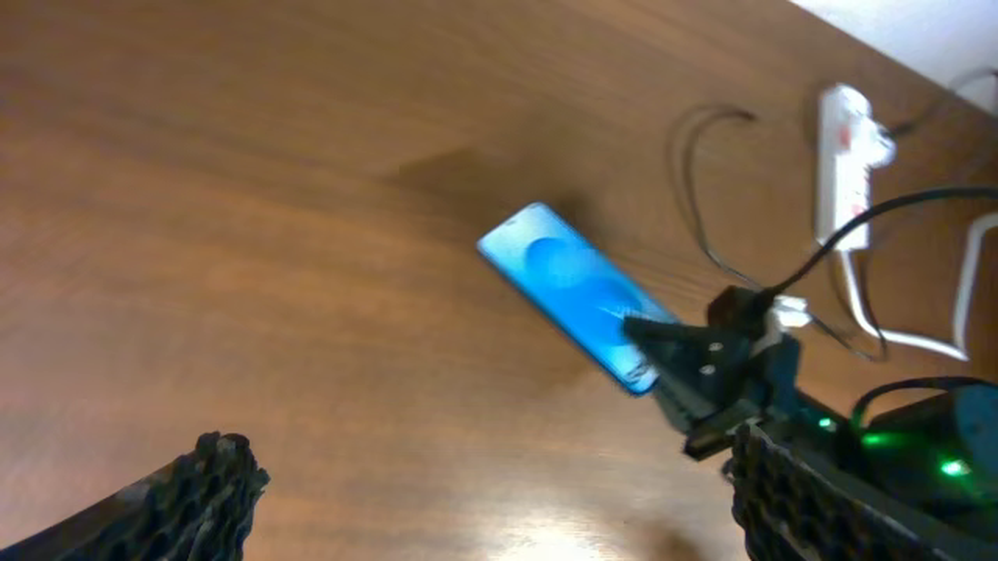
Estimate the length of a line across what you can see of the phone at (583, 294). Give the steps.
Real span: about 6.4 cm
Edge pixels: (557, 323), (611, 265)
Span in the image = sqrt((611 - 557)^2 + (323 - 265)^2) = 79 px
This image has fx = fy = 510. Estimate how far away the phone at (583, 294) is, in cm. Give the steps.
Depth = focal length * real span / span in the image = 510 * 6.4 / 79 = 41.3 cm
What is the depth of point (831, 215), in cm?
61.7
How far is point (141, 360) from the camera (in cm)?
35.7
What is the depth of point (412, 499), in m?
0.415
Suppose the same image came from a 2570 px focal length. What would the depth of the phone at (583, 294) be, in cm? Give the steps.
Depth = focal length * real span / span in the image = 2570 * 6.4 / 79 = 208.2 cm
